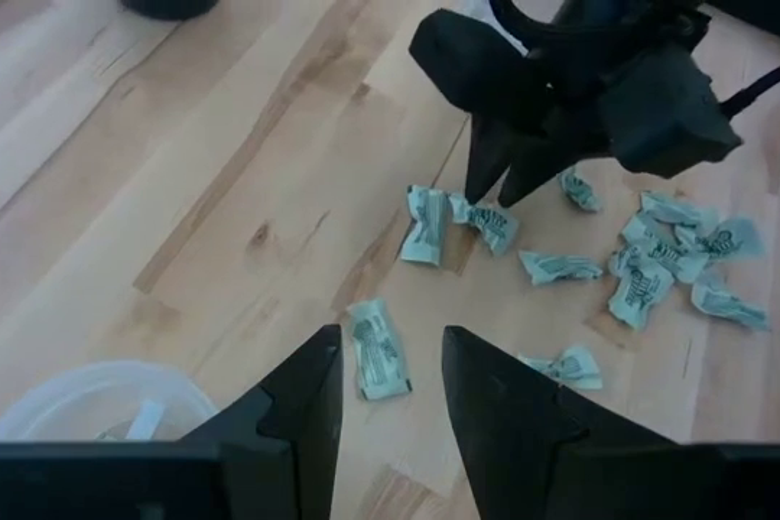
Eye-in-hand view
Input: From the camera's view, to which side is the gripper displaced from the pale green packet at (548, 267), right or left?
A. left
B. right
Output: A. left
Input: Which way should the gripper move sideways to bump into the pale green packet at (548, 267), right or left, from the camera's view?
A. right
B. left
Output: A. right
